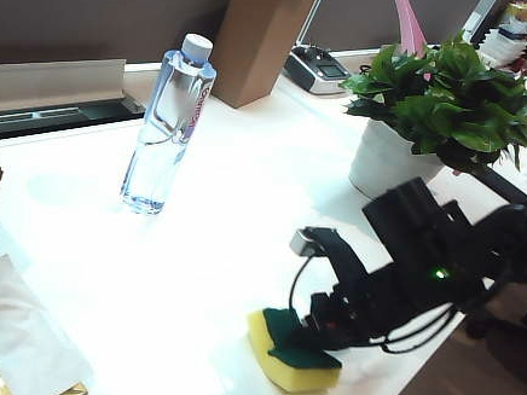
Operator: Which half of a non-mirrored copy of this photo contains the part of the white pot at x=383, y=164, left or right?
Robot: Right.
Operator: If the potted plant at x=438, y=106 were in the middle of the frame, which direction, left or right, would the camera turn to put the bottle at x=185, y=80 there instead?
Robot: Left.
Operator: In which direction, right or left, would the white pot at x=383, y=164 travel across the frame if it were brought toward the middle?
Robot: Left.
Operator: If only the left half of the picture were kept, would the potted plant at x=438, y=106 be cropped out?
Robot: Yes.
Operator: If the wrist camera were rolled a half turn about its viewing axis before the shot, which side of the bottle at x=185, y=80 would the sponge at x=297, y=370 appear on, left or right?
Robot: Left.
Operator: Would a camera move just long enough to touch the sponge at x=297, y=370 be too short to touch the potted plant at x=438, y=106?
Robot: Yes.
